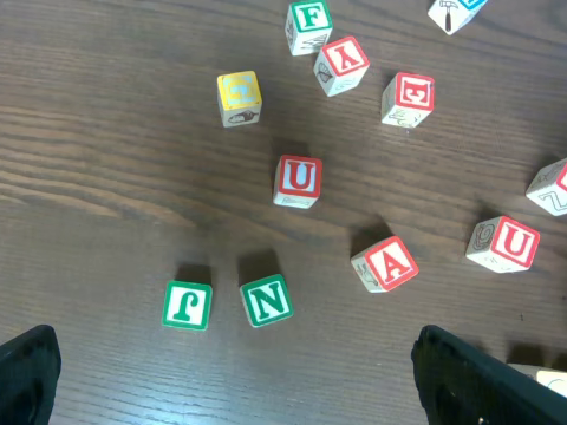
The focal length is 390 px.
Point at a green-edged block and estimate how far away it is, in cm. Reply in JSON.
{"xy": [266, 296], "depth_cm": 25.7}
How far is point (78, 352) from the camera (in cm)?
27.6
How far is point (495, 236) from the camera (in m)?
0.272
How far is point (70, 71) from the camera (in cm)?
33.1
